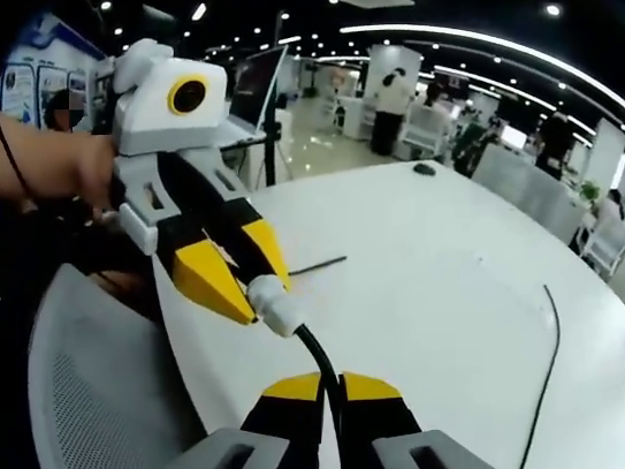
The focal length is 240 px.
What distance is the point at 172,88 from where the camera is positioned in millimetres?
111

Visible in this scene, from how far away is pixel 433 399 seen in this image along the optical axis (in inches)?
8.91

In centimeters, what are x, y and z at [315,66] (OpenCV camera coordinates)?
(3.7, -400.5, 478.3)

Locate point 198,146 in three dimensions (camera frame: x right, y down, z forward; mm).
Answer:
(-86, -67, 161)

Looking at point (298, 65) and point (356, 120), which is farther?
point (298, 65)

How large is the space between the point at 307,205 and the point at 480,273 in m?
0.430

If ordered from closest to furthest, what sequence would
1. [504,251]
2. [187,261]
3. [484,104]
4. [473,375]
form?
1. [187,261]
2. [473,375]
3. [504,251]
4. [484,104]

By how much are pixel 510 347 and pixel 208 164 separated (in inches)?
19.09

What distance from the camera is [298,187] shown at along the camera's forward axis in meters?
0.672

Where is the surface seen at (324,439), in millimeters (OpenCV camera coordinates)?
(10, 217, 192)

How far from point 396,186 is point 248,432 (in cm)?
78.0

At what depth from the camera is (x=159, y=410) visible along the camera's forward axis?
19.2 cm

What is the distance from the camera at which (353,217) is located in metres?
0.562

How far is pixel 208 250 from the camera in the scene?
11.2cm

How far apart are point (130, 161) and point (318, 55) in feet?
21.281

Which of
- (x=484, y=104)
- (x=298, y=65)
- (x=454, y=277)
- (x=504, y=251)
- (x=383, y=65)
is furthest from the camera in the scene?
(x=298, y=65)

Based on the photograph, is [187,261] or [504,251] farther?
[504,251]

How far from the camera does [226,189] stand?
0.152 m

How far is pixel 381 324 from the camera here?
326 mm

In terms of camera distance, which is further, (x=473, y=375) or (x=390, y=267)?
(x=390, y=267)

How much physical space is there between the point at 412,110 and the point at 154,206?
307.8 cm

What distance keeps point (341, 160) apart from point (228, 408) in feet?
10.465

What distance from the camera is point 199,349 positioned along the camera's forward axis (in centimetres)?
27.2
